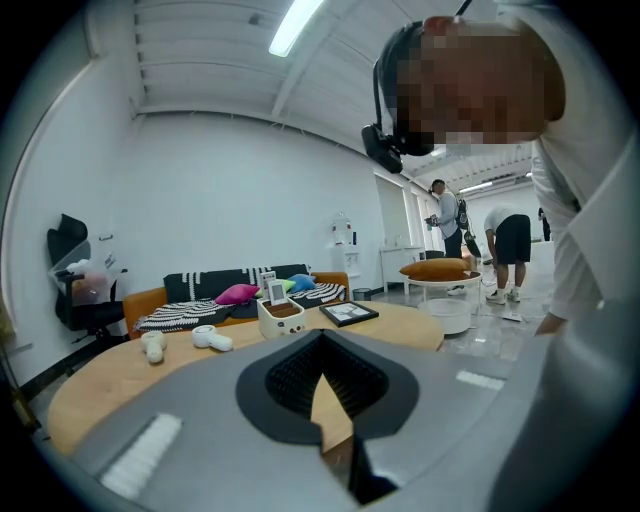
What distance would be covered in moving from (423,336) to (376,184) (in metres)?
3.200

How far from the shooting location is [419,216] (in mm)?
4037

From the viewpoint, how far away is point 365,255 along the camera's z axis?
245.4 centimetres

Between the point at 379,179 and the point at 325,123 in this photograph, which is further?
the point at 379,179

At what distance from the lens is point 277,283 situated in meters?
0.446

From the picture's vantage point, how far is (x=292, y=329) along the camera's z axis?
0.337m

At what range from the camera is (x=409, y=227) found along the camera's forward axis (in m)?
3.518

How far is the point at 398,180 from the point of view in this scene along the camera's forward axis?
137.82 inches

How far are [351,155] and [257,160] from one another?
1.811 metres

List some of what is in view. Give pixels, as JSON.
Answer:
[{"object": "tabletop", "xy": [110, 375]}]

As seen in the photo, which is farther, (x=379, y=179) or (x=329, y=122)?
(x=379, y=179)

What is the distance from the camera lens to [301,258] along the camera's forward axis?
6.040 feet

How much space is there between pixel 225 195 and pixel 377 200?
2.616 metres

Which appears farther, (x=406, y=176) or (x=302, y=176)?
(x=406, y=176)

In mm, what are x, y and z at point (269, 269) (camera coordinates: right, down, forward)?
(-560, 149, 1576)

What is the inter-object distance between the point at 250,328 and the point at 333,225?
175.7 cm

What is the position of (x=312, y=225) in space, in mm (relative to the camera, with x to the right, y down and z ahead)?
(-118, -401, 1968)

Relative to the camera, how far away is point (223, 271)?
1.338m
